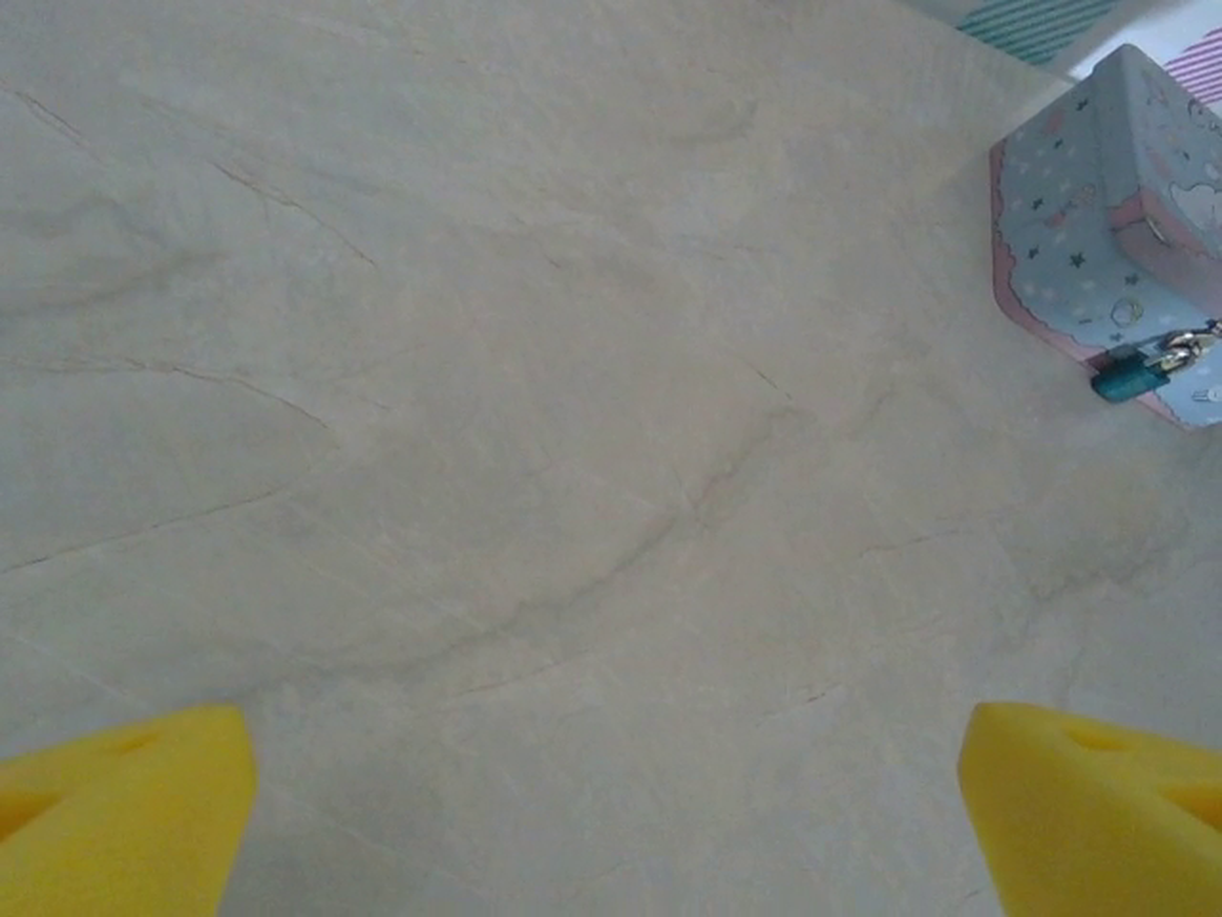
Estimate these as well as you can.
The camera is 201 millimetres above the table.
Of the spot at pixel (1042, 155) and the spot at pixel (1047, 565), the spot at pixel (1042, 155) is higher.
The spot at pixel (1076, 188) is 46 millimetres above the table.
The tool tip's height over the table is 113 millimetres.
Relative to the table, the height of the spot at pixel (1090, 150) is 55 millimetres.
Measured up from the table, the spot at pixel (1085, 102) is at 56 millimetres.
